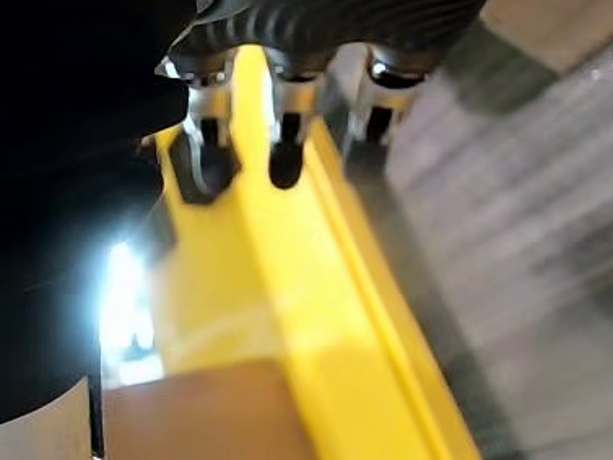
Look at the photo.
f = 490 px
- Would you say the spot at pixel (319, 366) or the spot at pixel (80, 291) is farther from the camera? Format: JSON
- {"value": "spot at pixel (319, 366)"}
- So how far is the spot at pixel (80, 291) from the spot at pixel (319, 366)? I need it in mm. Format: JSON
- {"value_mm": 519}
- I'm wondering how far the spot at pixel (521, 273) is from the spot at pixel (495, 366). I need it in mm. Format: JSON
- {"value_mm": 117}
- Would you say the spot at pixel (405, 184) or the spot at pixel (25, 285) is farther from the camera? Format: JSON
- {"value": "spot at pixel (405, 184)"}
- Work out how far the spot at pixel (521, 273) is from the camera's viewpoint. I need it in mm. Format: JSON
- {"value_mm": 619}
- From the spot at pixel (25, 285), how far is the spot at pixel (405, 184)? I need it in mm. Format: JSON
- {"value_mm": 683}
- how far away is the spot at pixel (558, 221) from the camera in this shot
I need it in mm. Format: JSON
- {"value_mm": 594}
